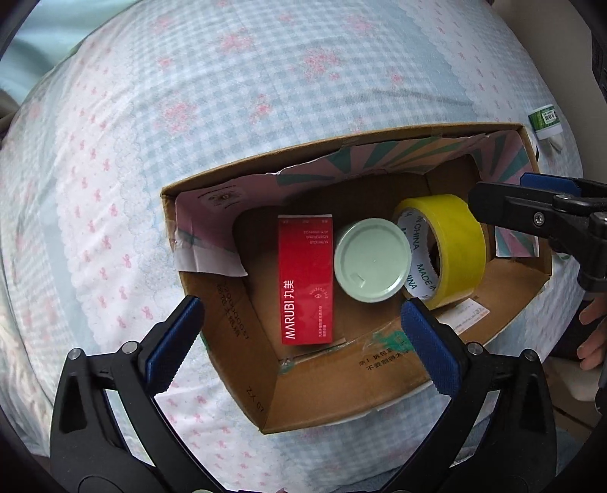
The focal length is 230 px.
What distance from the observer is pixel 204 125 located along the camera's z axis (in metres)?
0.205

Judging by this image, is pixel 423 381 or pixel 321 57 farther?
pixel 321 57

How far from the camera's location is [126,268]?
0.198 m

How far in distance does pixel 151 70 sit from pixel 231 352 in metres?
0.331

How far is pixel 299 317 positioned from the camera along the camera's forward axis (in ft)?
0.560

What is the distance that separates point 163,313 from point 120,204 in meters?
0.127

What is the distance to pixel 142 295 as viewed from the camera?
199 millimetres

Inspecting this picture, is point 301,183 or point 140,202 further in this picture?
point 140,202

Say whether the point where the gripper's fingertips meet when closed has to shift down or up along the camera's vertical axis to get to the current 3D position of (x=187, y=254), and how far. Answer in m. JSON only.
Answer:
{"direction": "up", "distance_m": 0.022}

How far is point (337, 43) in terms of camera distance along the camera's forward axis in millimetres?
214

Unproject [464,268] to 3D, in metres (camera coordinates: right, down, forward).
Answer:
(0.114, 0.026, 0.136)

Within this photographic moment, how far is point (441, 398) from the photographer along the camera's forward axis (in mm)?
219

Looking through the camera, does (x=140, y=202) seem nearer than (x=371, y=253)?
No

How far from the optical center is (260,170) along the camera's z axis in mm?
125

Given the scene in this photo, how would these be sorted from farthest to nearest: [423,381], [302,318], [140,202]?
[140,202] → [302,318] → [423,381]

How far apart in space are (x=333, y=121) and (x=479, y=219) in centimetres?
17.5

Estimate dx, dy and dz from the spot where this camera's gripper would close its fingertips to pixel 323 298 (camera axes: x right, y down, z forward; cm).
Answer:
(1.5, 1.5, 4.2)

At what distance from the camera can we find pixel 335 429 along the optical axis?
8.25 inches

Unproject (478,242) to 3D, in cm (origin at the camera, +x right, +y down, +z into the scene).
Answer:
(12.8, 0.8, 13.6)

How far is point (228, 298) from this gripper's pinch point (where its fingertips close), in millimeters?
61

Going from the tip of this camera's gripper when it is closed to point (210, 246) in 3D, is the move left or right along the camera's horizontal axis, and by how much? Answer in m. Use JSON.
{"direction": "left", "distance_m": 0.062}

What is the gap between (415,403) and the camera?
21.7 cm

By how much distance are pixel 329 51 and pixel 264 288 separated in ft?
0.888

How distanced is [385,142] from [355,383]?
169mm

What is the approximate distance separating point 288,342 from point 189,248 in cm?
10.7

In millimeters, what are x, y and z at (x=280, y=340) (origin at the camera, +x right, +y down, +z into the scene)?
(-22, 104, 207)

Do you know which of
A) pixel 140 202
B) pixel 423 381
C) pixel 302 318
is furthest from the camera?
pixel 140 202
